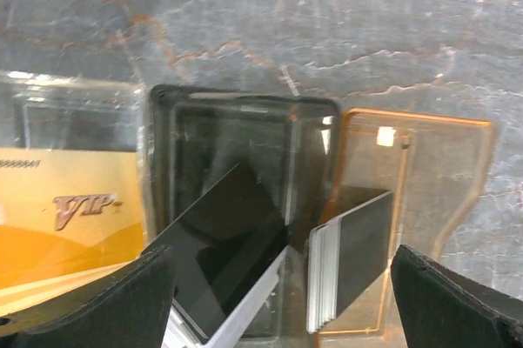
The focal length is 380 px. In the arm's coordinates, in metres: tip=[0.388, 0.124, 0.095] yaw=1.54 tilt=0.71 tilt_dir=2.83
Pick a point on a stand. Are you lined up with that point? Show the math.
Stand: pixel (442, 174)
Spot straight below the gripper: (255, 213)
Gap right in the image ≈ 0.131 m
Gap up in the image ≈ 0.018 m
Image right, in the arm's axes = (cos(yaw), sin(yaw)) = (cos(1.54), sin(1.54)) = (0.031, 1.000)
Image up, in the arm's axes = (-sin(yaw), cos(yaw)) = (-1.000, 0.031)
Move = gap right * image right + gap up * image up = 0.131 * (0.031, 1.000) + 0.018 * (-1.000, 0.031) = (-0.014, 0.132) m
New position = tip + move = (0.388, 0.124) + (-0.014, 0.132) = (0.374, 0.256) m
Distance to move = sqrt((-0.014)^2 + 0.132^2) = 0.133 m
Lined up (within 0.02 m)? 0.133 >= 0.02, so no
